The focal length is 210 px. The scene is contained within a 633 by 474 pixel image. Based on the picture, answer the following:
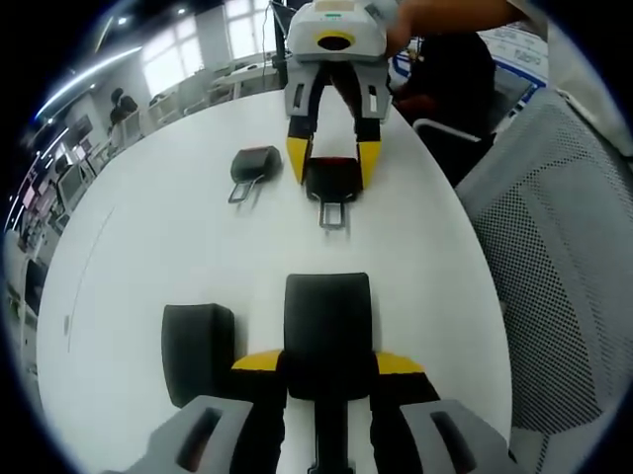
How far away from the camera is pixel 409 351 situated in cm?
12.2

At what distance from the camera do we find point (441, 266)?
15.5cm

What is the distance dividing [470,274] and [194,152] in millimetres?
430

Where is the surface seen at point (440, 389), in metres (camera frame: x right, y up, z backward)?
(0.080, -0.095, -0.104)

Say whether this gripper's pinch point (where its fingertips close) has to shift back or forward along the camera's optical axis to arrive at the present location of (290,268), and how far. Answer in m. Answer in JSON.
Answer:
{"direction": "forward", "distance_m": 0.045}

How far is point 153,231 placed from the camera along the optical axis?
7.62 inches

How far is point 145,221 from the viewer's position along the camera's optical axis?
0.21m

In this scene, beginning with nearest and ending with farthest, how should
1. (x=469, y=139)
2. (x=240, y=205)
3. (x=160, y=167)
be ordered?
(x=240, y=205)
(x=160, y=167)
(x=469, y=139)

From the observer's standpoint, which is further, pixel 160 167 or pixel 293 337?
pixel 160 167

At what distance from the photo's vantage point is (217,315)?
11.2 cm

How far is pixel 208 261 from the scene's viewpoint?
16.7 cm

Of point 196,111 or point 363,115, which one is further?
point 196,111

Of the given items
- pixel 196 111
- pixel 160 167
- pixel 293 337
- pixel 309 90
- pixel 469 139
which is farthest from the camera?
pixel 196 111

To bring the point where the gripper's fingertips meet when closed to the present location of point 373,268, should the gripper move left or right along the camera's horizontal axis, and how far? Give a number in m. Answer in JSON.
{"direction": "right", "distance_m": 0.034}

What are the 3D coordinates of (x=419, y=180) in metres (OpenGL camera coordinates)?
(0.109, 0.082, -0.213)

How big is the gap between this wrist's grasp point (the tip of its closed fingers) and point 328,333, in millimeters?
19

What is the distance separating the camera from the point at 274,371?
0.08 metres

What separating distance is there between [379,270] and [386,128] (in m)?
0.26

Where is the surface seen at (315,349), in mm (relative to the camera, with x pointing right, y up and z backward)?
(-5, -51, -102)

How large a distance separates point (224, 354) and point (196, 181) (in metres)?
0.23

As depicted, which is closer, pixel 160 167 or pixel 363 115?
pixel 363 115

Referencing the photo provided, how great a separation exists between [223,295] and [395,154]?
25.3cm

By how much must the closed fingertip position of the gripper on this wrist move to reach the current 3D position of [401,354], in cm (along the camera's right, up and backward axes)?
(4.8, -1.1, -0.7)

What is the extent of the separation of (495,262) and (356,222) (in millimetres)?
157

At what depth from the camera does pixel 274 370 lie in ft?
0.27

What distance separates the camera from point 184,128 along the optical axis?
1.271 ft

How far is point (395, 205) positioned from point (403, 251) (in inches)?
2.04
